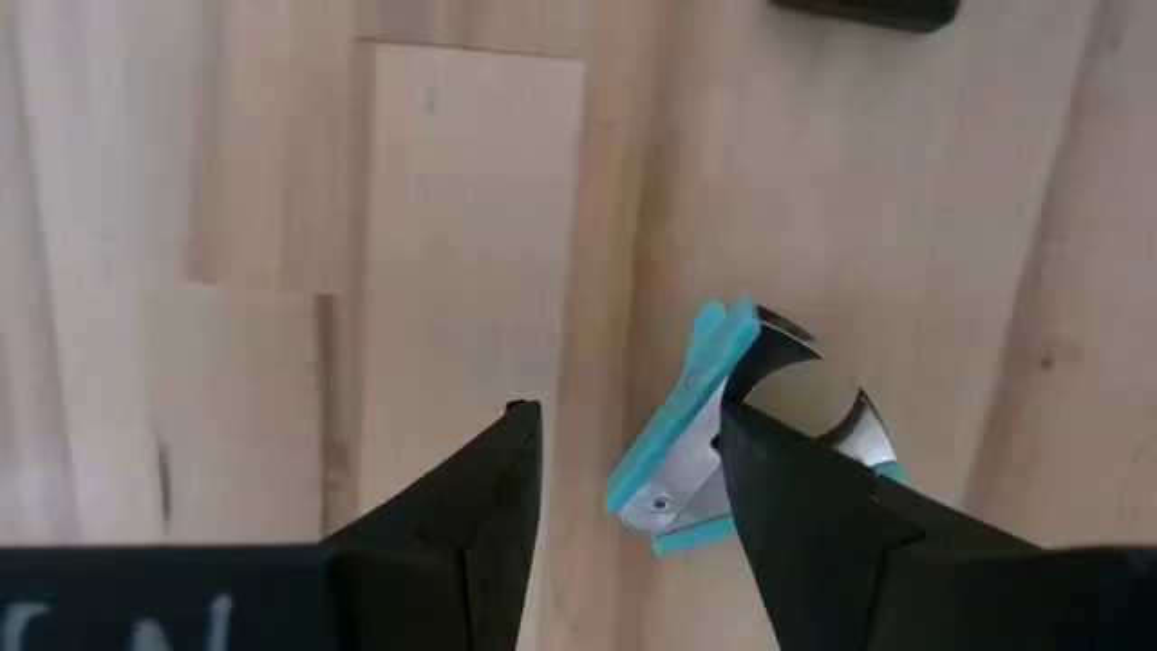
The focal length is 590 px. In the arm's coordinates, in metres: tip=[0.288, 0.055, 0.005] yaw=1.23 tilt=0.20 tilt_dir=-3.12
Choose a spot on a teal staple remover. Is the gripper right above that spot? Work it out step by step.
Teal staple remover: pixel (684, 463)
Going straight down, the gripper lands at: (635, 400)
Offset right in the image ~ 0.010 m
Offset up in the image ~ -0.010 m
Image right, in the arm's axes = (cos(yaw), sin(yaw)) = (cos(1.23), sin(1.23)) = (0.334, 0.942)
Image up, in the arm's axes = (-sin(yaw), cos(yaw)) = (-0.942, 0.334)
Move = offset right * image right + offset up * image up = 0.010 * (0.334, 0.942) + (-0.010) * (-0.942, 0.334) = (0.013, 0.006) m
Target = tip + move = (0.288, 0.055) + (0.013, 0.006) = (0.301, 0.061) m
Distance to move = sqrt(0.013**2 + 0.006**2) = 0.014 m
Lined up (within 0.02 m)? 0.014 < 0.02, so yes
